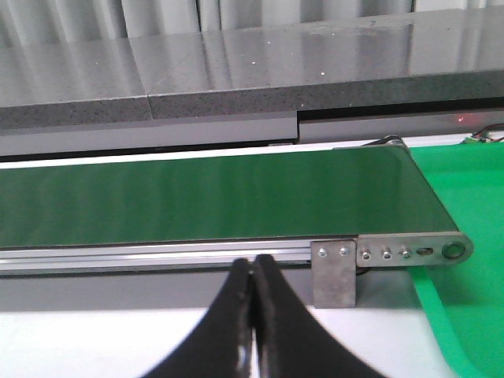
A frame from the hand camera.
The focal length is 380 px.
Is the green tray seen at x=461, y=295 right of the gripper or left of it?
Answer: right
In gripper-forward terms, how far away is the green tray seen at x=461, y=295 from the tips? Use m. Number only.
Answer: 0.167
